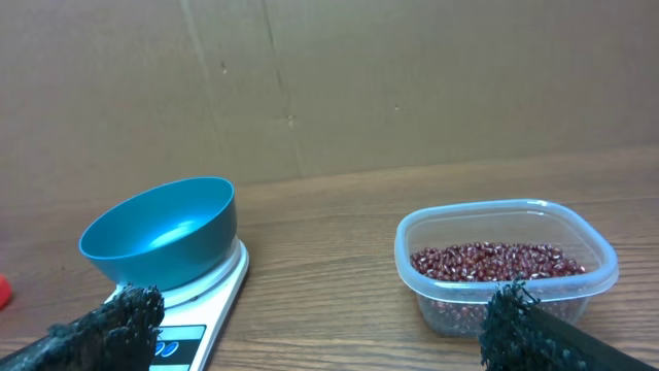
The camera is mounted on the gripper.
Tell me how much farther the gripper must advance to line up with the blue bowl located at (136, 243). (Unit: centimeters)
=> That'd be 27.5 cm.
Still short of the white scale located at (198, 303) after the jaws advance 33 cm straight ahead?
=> no
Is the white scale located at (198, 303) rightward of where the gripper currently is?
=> no
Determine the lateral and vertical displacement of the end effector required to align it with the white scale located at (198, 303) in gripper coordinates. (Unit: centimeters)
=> The gripper should go 13.4 cm left and 18.5 cm down.
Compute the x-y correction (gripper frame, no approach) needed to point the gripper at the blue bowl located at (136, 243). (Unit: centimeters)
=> The alignment correction needed for the blue bowl located at (136, 243) in the gripper's frame is 24.1 cm left and 17.0 cm down.
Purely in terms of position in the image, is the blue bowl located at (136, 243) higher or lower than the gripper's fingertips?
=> The blue bowl located at (136, 243) is higher in the image.
